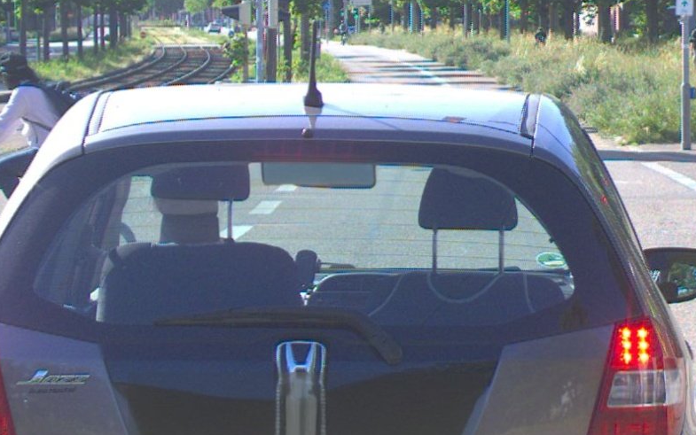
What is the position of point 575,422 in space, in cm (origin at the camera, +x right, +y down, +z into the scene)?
(43, 38, 574)

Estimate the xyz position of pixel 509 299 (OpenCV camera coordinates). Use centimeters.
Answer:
(38, 19, 720)

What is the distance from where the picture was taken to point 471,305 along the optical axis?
722cm

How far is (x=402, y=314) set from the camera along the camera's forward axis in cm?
706

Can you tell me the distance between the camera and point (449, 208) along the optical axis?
724cm

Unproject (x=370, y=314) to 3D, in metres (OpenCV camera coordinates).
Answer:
(0.06, 0.26, 8.18)

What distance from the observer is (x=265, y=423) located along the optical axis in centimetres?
577

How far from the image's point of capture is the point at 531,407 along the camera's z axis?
572 centimetres

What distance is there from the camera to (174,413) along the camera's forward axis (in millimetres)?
5791

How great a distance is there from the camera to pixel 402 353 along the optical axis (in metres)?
7.18

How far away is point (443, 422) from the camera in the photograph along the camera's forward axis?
5739mm

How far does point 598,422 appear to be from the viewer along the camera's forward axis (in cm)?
573
